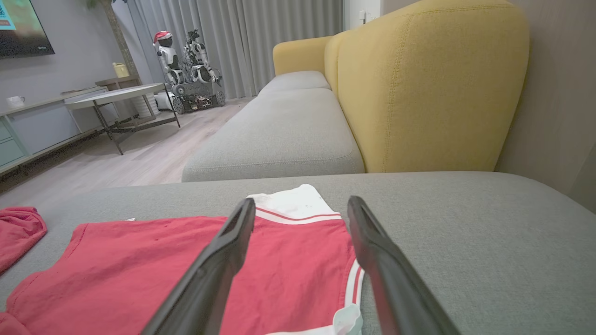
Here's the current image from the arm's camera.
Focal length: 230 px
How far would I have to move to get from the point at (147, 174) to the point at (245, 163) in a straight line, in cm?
approx. 119 centimetres

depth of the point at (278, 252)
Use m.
approx. 0.29 metres

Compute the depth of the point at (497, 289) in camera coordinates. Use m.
approx. 0.23 metres

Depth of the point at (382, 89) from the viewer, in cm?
approx. 53 centimetres

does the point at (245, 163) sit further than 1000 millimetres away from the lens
no

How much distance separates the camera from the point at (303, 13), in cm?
approx. 314 centimetres

